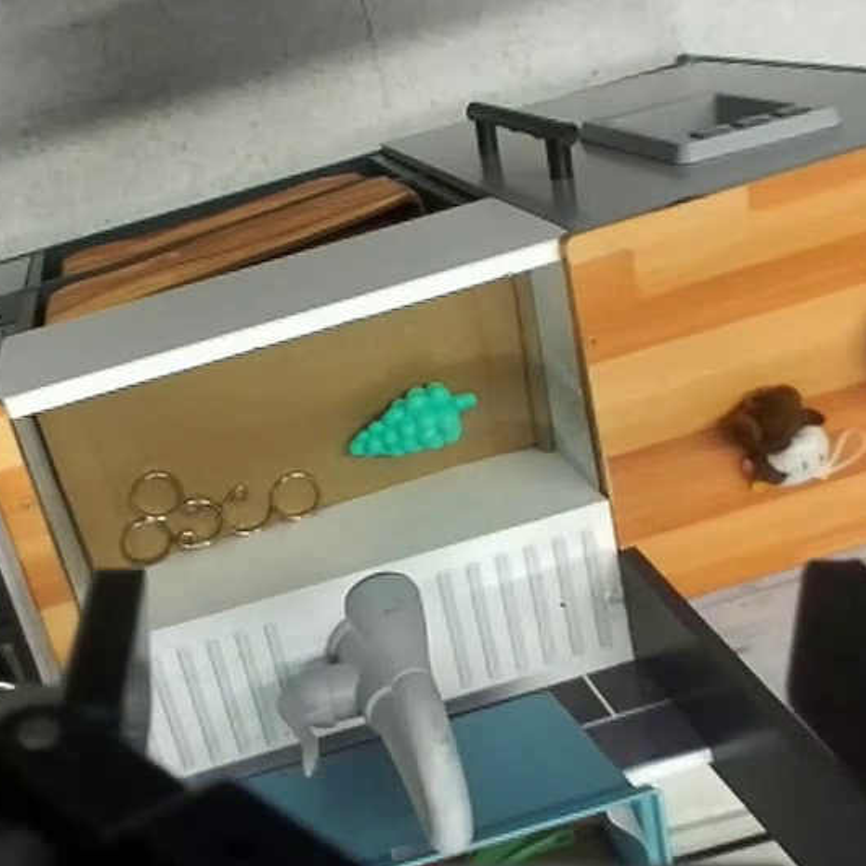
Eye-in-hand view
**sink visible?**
yes

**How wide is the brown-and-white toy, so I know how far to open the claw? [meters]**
About 0.051 meters across.

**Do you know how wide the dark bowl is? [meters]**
I don't see a dark bowl.

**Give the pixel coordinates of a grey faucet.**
[389, 666]

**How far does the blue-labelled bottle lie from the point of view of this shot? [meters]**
I can't tell, because I don't see any blue-labelled bottle.

